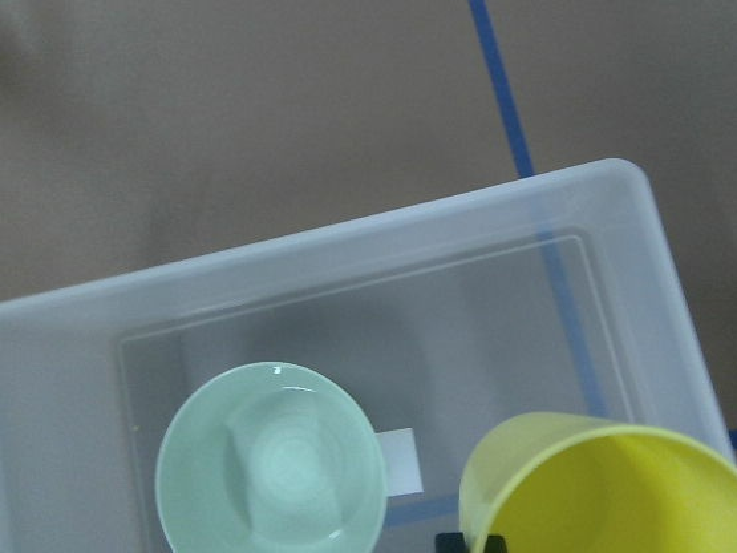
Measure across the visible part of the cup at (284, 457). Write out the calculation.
Real span: about 11.9 cm
Edge pixels: (158, 457), (381, 457)
Apparent span = 381 - 158 = 223 px
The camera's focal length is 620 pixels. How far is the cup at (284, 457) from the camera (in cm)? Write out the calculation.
Depth = focal length * real span / apparent span = 620 * 11.9 / 223 = 33.1 cm
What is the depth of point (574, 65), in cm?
35.9
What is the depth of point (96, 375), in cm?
35.8
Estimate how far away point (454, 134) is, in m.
0.361
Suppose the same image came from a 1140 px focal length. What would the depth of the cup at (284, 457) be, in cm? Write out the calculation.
Depth = focal length * real span / apparent span = 1140 * 11.9 / 223 = 60.8 cm
